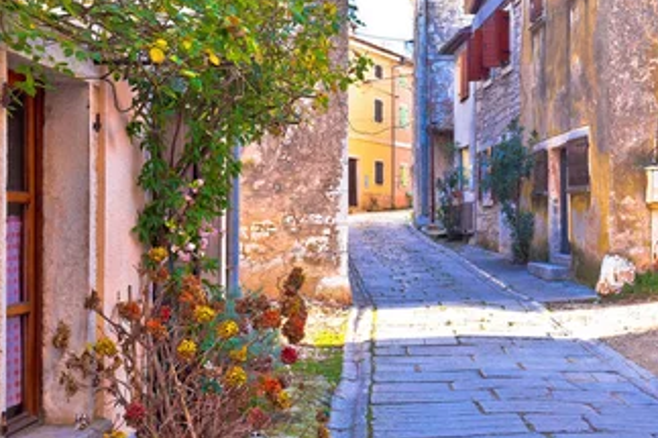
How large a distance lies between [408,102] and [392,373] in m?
36.1

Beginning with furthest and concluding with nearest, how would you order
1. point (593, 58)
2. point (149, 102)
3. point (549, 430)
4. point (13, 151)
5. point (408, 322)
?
1. point (593, 58)
2. point (408, 322)
3. point (549, 430)
4. point (149, 102)
5. point (13, 151)

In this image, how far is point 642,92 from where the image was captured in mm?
11994

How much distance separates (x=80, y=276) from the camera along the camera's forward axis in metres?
3.99

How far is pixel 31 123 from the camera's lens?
395 cm

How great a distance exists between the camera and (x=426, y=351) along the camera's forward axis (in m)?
8.54

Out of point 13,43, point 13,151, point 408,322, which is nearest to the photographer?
point 13,43

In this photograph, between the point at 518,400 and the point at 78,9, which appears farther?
the point at 518,400

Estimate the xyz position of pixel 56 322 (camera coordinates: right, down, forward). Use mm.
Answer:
(-1146, 438, 4011)

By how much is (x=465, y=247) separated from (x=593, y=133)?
27.1 ft

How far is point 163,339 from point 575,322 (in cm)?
727

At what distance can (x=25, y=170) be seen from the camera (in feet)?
12.9

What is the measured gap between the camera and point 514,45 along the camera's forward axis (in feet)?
58.2

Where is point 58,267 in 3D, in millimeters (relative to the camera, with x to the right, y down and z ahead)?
(-1138, 206, 4011)

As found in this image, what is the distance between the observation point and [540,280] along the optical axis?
14.0 m

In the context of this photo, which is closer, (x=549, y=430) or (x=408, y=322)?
(x=549, y=430)

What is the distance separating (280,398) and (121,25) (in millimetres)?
1738

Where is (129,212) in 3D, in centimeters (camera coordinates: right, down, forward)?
(-97, -3, 461)

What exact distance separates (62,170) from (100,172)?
159 mm

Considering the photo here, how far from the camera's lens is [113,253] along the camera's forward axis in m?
4.29

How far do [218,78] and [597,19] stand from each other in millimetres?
9224

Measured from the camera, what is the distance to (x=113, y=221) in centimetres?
429

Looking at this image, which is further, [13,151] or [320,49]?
[320,49]
